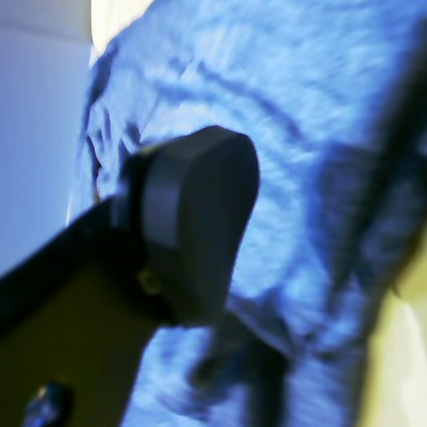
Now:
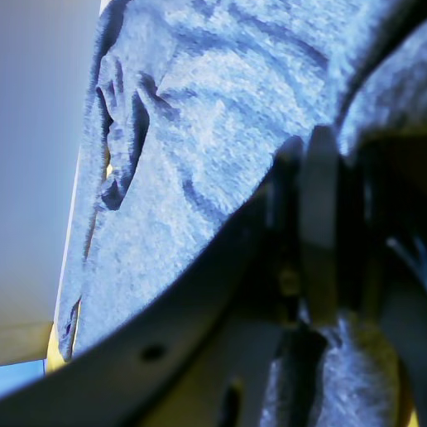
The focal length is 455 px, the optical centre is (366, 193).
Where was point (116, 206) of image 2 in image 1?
hidden
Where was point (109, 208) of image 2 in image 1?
hidden
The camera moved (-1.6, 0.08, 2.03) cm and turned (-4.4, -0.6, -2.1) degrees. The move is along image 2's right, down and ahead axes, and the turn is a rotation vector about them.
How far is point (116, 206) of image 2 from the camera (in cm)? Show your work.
Match in image 1: hidden, so can't triangulate
Depth by eye: about 47.4 cm
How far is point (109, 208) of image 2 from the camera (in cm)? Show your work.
Match in image 1: hidden, so can't triangulate
Depth by eye: about 49.8 cm
